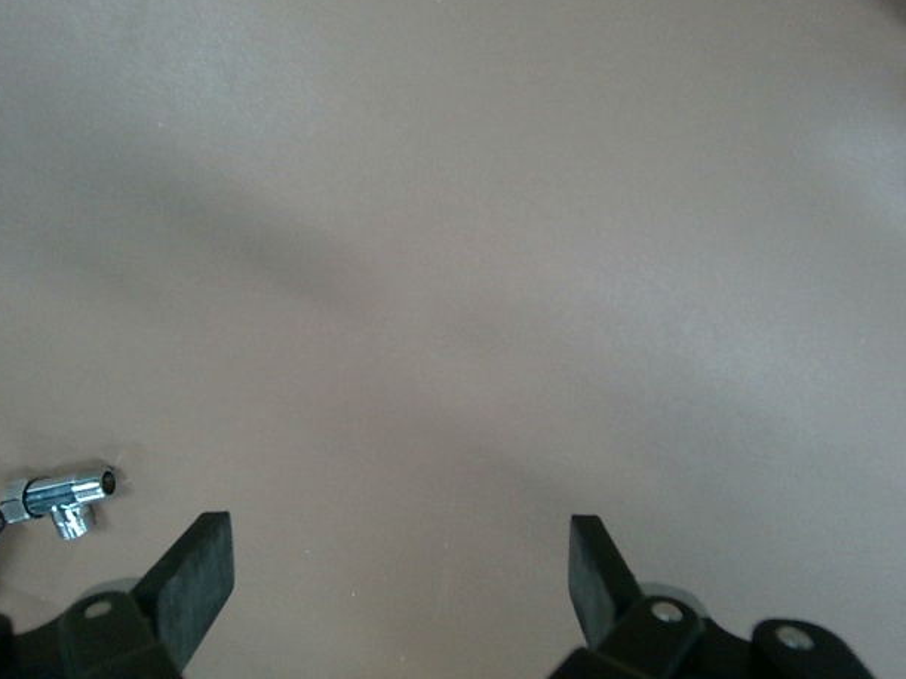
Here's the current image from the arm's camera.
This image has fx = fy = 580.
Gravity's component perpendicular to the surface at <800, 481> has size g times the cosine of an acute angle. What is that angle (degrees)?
0 deg
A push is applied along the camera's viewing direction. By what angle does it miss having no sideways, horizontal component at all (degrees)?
14 deg
